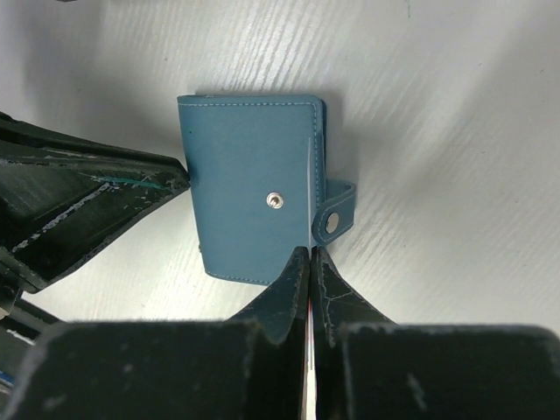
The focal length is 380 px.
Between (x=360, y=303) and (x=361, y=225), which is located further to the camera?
(x=361, y=225)

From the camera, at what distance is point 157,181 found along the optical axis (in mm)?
194

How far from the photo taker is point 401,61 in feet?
0.554

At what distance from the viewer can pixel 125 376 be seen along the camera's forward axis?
3.3 cm

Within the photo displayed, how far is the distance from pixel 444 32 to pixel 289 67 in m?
0.072

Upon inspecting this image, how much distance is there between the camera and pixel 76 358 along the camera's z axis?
0.034 metres

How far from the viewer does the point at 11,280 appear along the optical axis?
0.184 meters

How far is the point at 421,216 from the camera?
19.4 cm

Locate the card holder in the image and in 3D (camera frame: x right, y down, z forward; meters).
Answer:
(242,188), at (-0.018, -0.011, 0.196)

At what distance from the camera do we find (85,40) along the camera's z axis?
0.696 feet

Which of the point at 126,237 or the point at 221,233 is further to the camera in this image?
the point at 126,237

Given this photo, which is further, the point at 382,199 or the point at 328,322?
the point at 382,199

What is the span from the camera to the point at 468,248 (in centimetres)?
19.2

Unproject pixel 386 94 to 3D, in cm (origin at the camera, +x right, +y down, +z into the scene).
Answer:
(5.1, -5.5, 17.6)

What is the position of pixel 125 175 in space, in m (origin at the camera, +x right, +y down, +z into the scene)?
(-0.072, -0.016, 0.186)

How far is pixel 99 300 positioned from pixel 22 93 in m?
0.148

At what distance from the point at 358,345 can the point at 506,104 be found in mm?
172

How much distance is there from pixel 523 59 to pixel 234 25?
0.436ft
